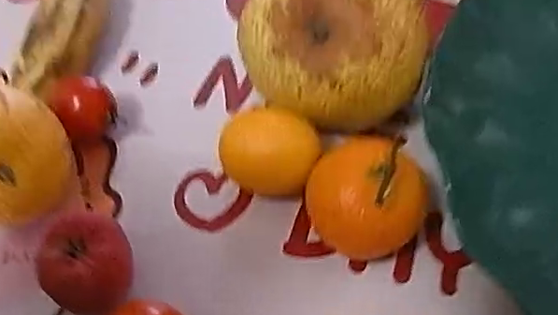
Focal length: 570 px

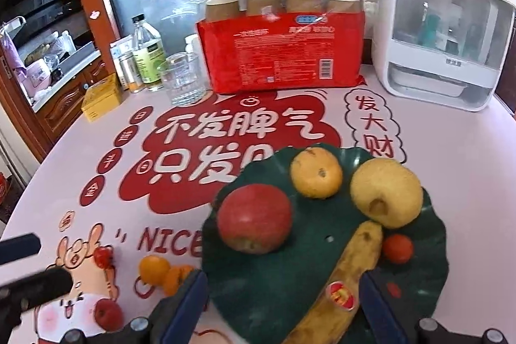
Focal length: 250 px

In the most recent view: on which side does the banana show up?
Right
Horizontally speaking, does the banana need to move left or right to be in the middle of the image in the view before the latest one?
Right
